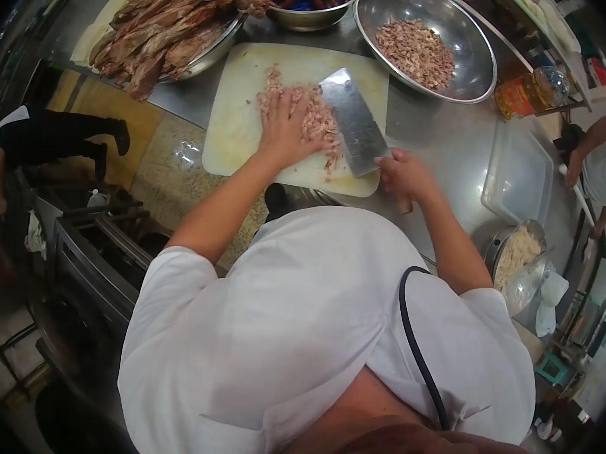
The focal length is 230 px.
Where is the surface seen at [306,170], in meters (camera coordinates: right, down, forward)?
(0.007, -0.118, 0.477)

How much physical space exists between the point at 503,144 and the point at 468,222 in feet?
0.898

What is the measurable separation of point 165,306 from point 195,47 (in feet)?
1.498

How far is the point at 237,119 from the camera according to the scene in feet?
1.509

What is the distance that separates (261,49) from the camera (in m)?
0.429

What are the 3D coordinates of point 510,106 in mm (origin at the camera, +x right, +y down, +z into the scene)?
(618, -347, 406)

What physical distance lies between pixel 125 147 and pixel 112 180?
0.910ft

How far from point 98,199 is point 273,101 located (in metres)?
1.216

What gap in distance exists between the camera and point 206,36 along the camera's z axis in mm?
322

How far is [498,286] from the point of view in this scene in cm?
51.5

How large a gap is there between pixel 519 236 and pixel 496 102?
41.9cm

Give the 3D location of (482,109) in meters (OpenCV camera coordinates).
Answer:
(0.537, -0.344, 0.468)

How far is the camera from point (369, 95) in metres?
0.445

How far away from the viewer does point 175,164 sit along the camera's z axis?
1345 mm

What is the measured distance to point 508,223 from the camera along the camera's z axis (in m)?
0.505

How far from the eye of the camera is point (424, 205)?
37.9 centimetres

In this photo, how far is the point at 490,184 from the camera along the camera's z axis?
0.493 metres

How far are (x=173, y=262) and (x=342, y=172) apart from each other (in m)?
0.365
